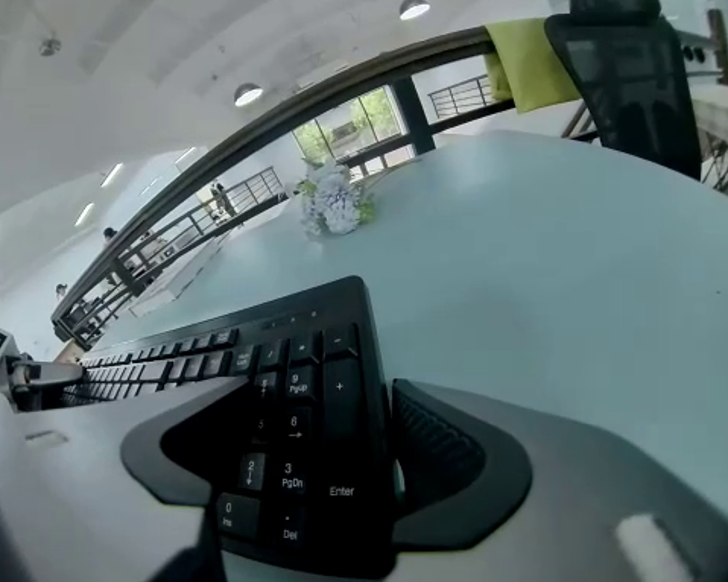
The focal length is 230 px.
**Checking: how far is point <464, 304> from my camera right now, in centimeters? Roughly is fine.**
15 cm

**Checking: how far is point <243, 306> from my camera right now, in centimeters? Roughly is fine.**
25 cm

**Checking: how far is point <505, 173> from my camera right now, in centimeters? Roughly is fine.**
26 cm

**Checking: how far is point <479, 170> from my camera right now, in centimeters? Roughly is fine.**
30 cm

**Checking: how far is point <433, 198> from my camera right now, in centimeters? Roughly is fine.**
28 cm

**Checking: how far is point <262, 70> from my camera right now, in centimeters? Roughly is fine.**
310 cm

